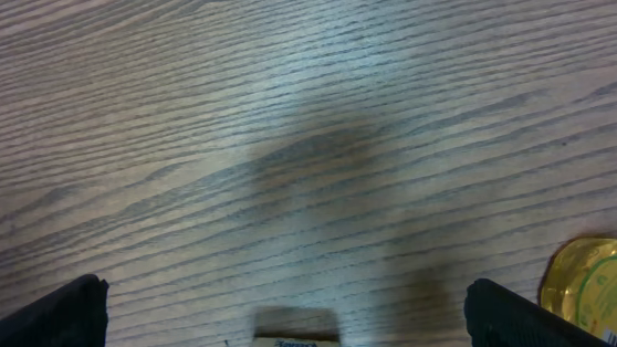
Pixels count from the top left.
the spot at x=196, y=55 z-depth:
19 cm.
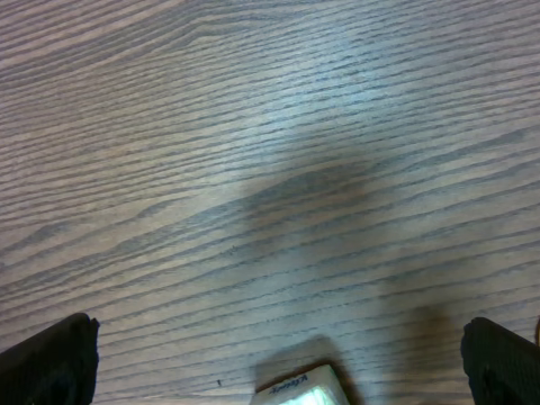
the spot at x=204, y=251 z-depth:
21 cm.
